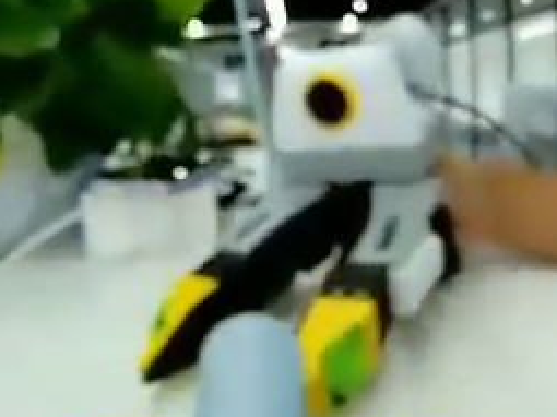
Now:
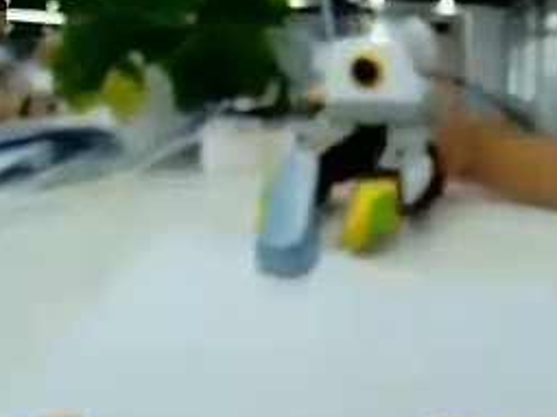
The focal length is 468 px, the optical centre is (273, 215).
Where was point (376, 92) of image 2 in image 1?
[349, 132]
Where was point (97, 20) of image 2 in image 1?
out of view
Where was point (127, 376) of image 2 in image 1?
out of view
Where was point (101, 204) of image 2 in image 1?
out of view
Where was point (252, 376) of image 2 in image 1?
out of view
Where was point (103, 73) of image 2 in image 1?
out of view
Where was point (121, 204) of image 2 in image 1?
out of view
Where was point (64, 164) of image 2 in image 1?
out of view
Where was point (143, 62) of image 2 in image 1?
out of view
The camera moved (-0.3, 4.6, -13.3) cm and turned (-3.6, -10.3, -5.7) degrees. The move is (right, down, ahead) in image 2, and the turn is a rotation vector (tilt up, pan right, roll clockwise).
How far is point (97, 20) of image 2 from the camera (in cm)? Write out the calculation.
Match in image 1: out of view, so can't triangulate
Depth ≈ 43.5 cm
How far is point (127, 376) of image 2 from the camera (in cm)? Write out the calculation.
Match in image 1: out of view, so can't triangulate
Depth ≈ 14.8 cm
